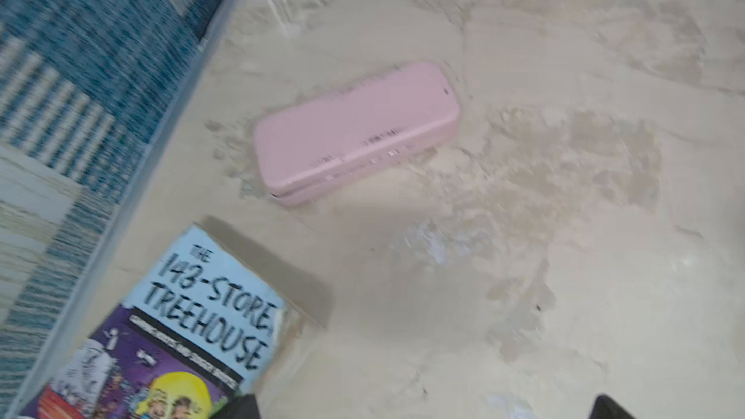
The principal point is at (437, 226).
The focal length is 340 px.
Prompt: camera frame is x right, y down, z forward. where is the paperback book, in centimeters?
Response: (-16.4, 7.7, 21.7)

